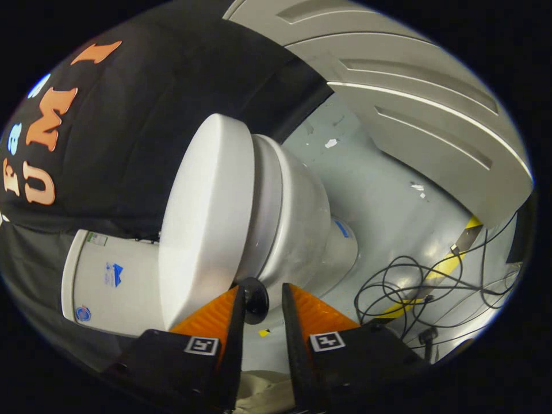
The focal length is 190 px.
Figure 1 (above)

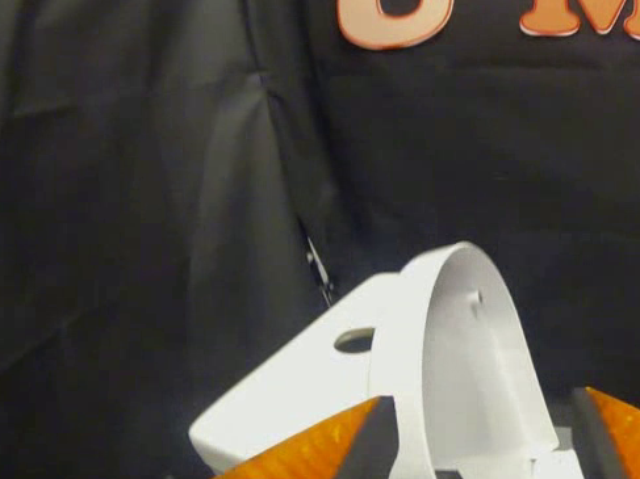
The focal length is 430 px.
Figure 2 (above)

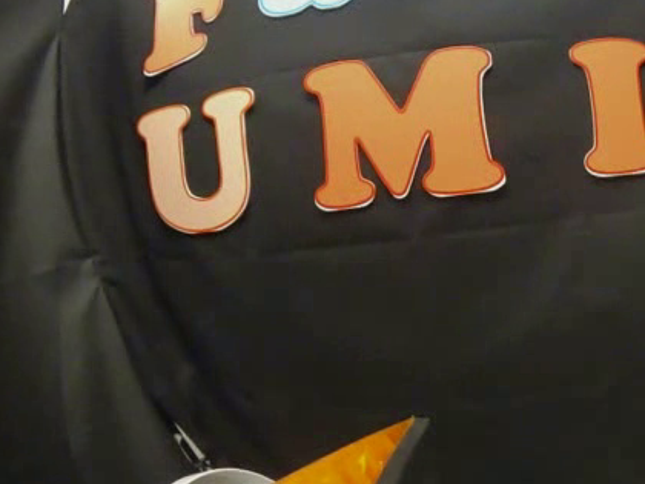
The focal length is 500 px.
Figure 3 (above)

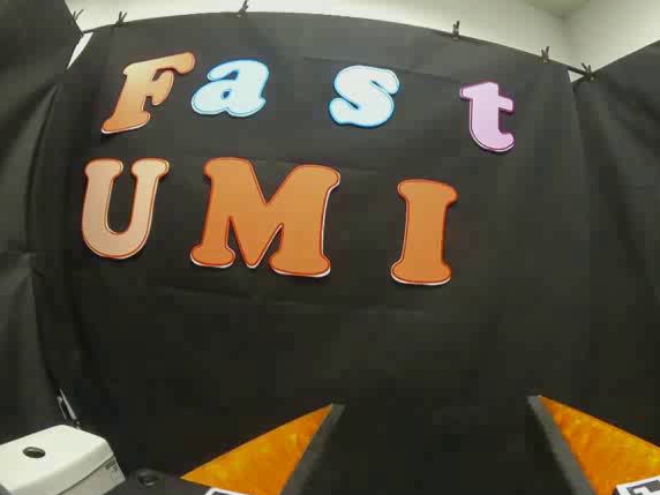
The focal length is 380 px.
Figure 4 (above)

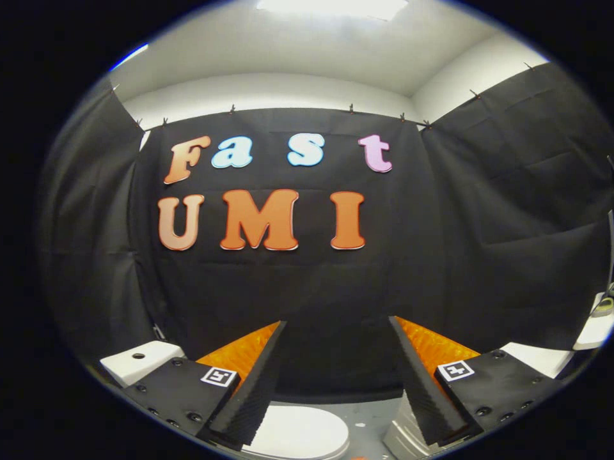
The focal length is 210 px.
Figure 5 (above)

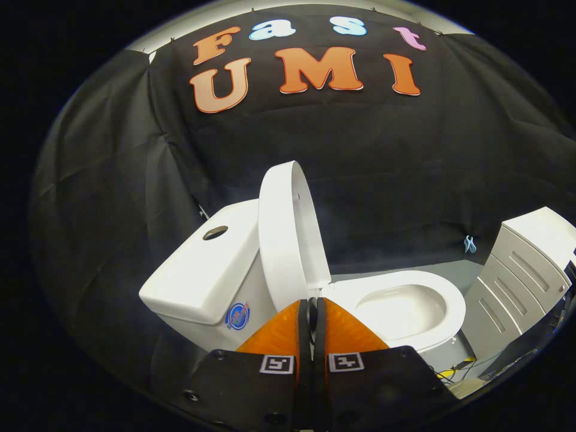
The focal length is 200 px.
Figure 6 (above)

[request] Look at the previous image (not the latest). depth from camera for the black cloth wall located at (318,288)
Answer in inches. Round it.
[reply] Approximately 40 in.
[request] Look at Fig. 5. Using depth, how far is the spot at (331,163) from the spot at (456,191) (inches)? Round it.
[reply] Around 31 in.
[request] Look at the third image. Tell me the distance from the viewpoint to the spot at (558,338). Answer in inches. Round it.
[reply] It's roughly 37 in from the lens.
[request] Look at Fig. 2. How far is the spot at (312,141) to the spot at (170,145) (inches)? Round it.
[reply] Best guess: 16 in.
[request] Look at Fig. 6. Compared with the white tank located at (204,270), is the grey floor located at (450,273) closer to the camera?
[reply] nope
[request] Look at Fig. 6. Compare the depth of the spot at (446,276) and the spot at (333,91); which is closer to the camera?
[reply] The spot at (333,91) is the nearer one.
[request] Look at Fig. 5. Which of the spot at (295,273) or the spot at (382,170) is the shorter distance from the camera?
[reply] It's the spot at (295,273).
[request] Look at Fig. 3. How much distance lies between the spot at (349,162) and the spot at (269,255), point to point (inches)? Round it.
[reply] The distance is about 12 in.
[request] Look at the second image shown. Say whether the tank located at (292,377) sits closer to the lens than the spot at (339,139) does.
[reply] yep
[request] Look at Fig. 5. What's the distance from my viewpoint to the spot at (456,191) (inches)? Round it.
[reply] About 40 in.
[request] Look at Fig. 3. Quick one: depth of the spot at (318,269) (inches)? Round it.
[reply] About 43 in from the camera.
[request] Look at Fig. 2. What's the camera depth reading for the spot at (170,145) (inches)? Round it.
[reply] 37 in.
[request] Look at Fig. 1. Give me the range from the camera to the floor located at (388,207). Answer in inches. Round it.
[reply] Depth: 19 in.
